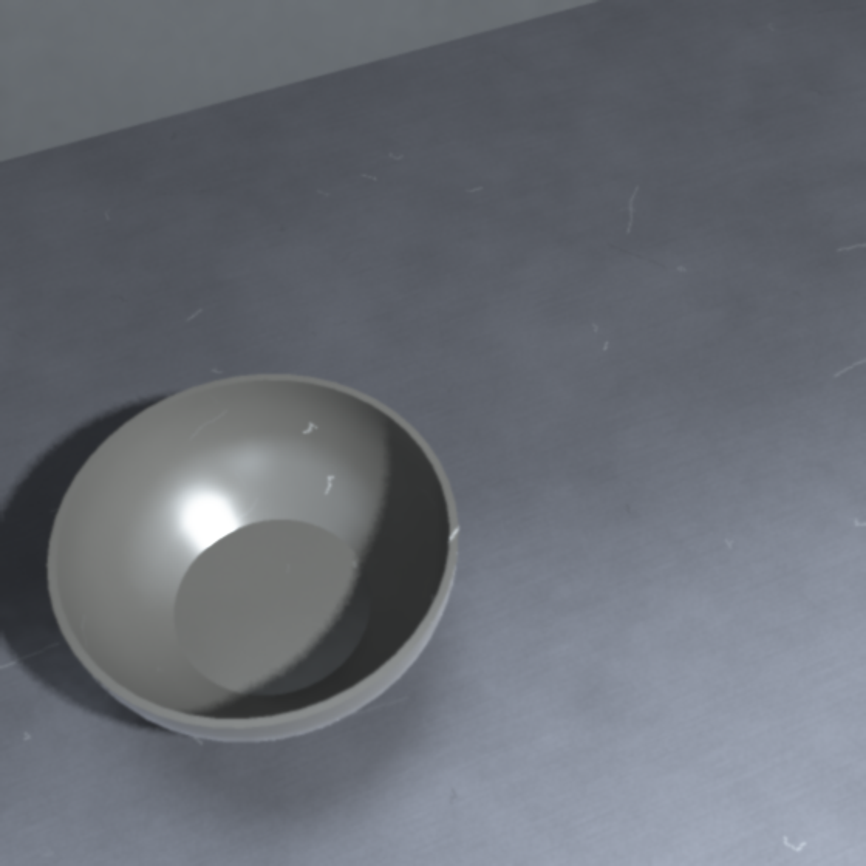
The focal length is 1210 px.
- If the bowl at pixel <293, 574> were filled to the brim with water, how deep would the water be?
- 1.2 in.
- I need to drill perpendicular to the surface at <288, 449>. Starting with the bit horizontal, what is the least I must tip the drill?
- 37 degrees.
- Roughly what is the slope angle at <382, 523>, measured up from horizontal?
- 45 degrees.
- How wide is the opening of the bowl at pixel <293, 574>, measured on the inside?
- 3.2 in.
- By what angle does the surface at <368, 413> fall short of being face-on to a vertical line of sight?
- 84 degrees.
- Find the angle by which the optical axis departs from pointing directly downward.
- 36 degrees.
